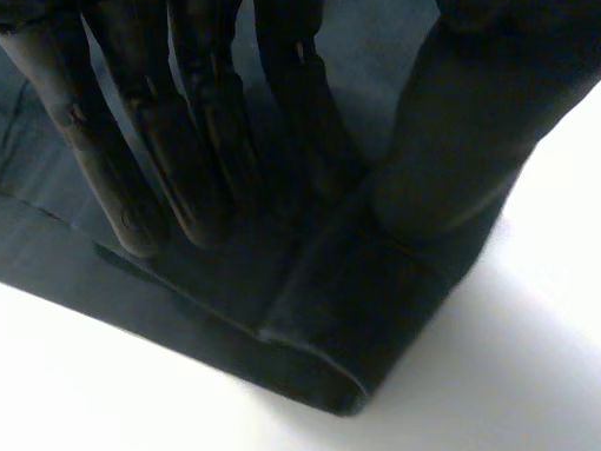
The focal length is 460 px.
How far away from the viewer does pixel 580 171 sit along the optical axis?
0.206 m

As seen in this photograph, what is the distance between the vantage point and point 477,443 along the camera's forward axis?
0.541 feet

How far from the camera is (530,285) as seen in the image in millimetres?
188

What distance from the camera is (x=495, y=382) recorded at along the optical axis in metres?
0.174

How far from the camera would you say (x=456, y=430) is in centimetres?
16.8
